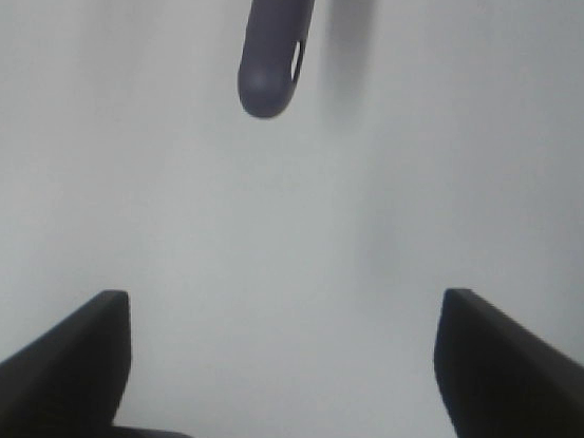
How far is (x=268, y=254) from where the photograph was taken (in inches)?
15.00

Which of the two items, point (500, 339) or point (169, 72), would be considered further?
point (169, 72)

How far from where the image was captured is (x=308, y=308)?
0.378 meters

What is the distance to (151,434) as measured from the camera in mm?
384

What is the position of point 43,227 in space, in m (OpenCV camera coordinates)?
(-0.184, 0.006, 0.392)

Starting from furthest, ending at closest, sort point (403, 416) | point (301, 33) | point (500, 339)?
point (403, 416), point (301, 33), point (500, 339)

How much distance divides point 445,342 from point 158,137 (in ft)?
1.029

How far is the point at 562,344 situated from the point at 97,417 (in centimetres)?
34.7

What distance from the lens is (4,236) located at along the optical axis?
39.4cm

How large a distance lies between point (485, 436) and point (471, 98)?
316 millimetres

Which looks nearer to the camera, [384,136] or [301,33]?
[301,33]

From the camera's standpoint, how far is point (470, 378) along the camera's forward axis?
10.3cm

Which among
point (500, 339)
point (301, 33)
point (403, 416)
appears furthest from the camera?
point (403, 416)

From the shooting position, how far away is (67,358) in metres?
0.088

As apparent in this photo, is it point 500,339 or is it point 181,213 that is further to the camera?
point 181,213

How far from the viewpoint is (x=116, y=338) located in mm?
106

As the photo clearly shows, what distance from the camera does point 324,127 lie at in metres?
0.380

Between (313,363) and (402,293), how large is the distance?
0.079m

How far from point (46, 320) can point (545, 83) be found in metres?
0.394

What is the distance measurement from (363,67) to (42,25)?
0.245m

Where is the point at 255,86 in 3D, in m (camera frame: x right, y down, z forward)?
(-0.017, -0.062, 0.244)

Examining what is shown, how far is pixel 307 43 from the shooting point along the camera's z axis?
38.5cm

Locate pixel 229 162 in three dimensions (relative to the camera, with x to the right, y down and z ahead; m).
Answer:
(-0.046, -0.042, 0.384)
